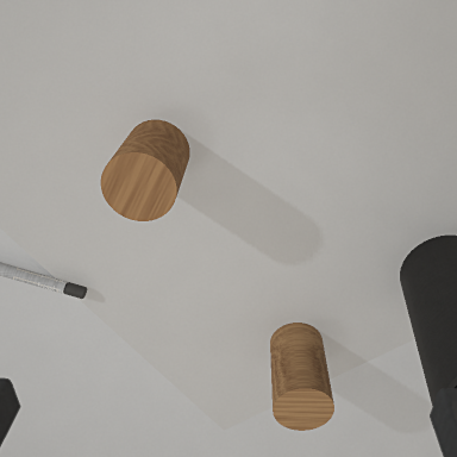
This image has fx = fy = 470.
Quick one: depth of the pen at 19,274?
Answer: I'd estimate 0.296 m.
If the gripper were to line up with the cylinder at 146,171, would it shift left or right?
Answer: left
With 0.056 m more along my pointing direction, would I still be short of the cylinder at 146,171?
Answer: yes
